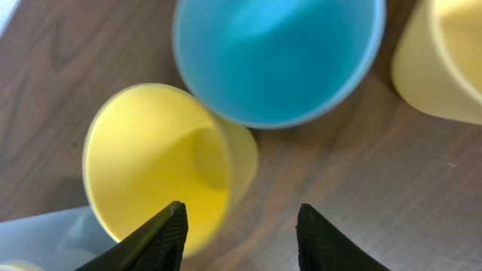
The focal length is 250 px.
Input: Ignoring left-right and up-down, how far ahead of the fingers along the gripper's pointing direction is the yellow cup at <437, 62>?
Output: 0.059m
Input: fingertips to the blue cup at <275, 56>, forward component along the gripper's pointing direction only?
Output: 0.106m
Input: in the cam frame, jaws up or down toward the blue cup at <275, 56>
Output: up
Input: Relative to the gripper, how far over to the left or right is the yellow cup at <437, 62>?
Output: 0.104m right
